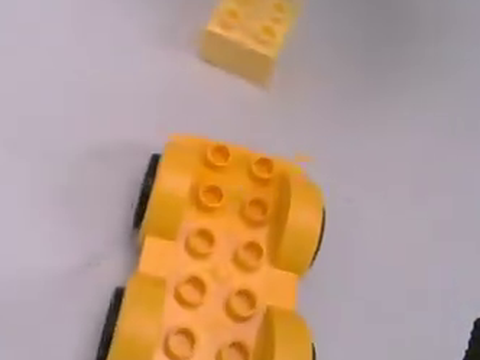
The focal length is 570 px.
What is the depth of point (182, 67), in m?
0.243
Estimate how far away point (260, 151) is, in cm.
22.9
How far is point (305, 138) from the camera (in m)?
0.236
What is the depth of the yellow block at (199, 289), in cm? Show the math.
Real span ≈ 5.1 cm
Edge pixels: (135, 273), (299, 316)
Apparent span = √((299 − 135)² + (316 − 273)²) = 170 px
Distance = focal length × real span / apparent span = 570 × 5.1 / 170 = 17.1 cm
